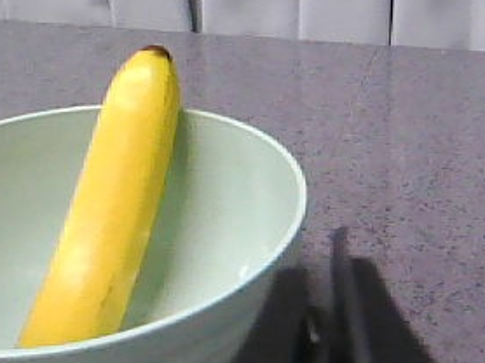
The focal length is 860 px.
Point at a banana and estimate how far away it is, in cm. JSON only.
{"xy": [81, 302], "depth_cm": 38.6}
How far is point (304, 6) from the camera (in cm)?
83.4
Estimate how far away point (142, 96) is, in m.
0.424
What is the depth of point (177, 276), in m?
0.446
